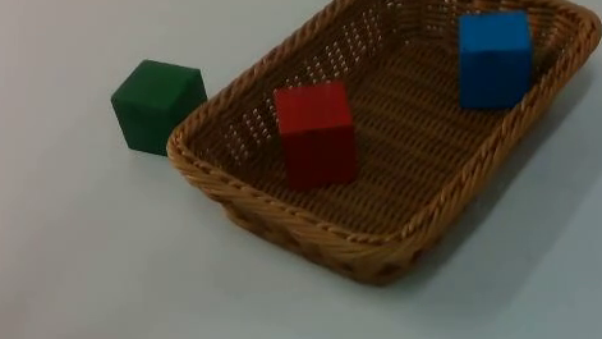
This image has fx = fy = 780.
Should I tell someone to clear more table space for the blue cube near (493,40) than for the basket near (386,39)?
no
Sweeping sideways from the photo's centre, which direction gets you to the edge without ever passing the blue cube near (493,40), left or right?
left
A speaker who always confuses left and right asks for 'the right one' of the red cube near (315,119) and the blue cube near (493,40) in this picture. Which do they actually want, the red cube near (315,119) or the blue cube near (493,40)?
the red cube
Would it be wrong to call the blue cube near (493,40) the larger one compared with the basket near (386,39)?
yes
Working up from the photo's lower edge, would the red cube near (315,119) be met sooner than the blue cube near (493,40)?
yes
Suppose wrapping paper unrolled sideways across the frame reached the red cube near (315,119) first and the green cube near (159,94) second. Which edge, right or left, did it start at?
right
